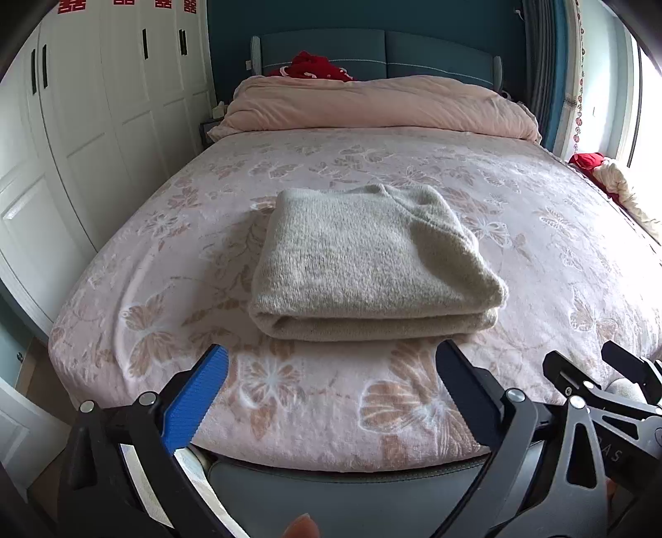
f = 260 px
Please compute the straight-line distance between the cream knitted sweater located at (x=368, y=265) and the rolled pink duvet located at (x=372, y=104). (in millimeters) A rough figure will do. Format: JSON
=> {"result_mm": 894}
Any idea how far the point at (x=454, y=177) is from the point at (x=480, y=347)? (in millimeters) A rough figure will do. Format: JSON
=> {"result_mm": 442}
Looking at this photo, would you say the rolled pink duvet located at (x=372, y=104) is nearer to the camera than the point at (x=145, y=284)? Format: JSON
=> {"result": false}
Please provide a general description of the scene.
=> The photograph shows a bedroom in which a folded, light-coloured knitted item rests on a bed with a floral cover. White wardrobes stand along the left side, and a padded headboard is set against a dark teal wall. Parts of black grippers are visible in the foreground.
How far does the point at (x=373, y=409) sit from the pink butterfly-patterned bed cover located at (x=315, y=397)? (in millimeters) A rough figure will do. Format: JSON
=> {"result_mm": 50}
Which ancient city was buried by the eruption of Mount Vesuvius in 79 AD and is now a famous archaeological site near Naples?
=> The city was Pompeii.
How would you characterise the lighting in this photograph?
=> Bright, with daylight from the right
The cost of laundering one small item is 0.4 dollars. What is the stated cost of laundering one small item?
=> 0.4 dollars
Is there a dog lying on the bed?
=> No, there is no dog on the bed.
